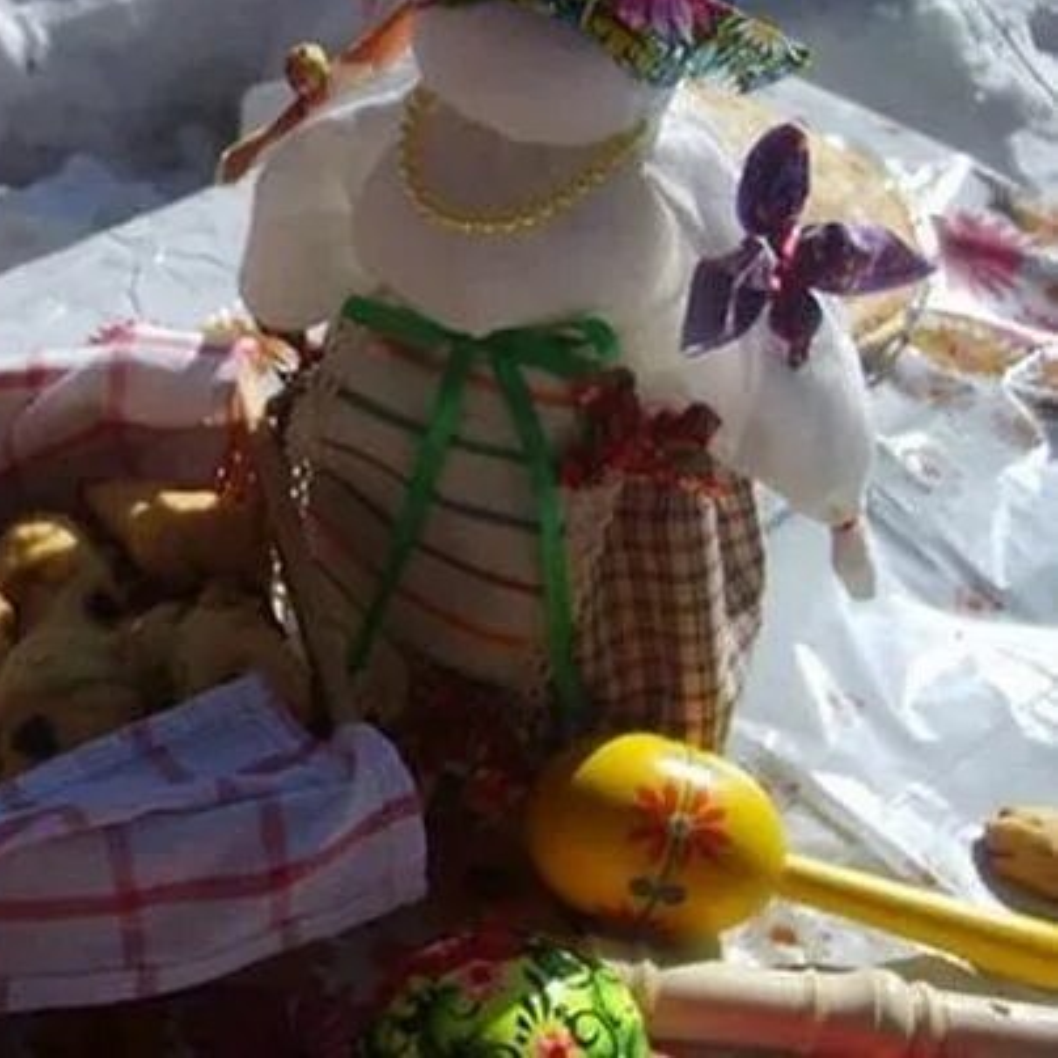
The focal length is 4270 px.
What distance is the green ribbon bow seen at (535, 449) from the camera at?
The depth is 1.41 meters.
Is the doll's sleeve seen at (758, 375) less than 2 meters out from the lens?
Yes.
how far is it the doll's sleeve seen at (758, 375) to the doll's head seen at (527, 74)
That's roughly 0.14 meters.
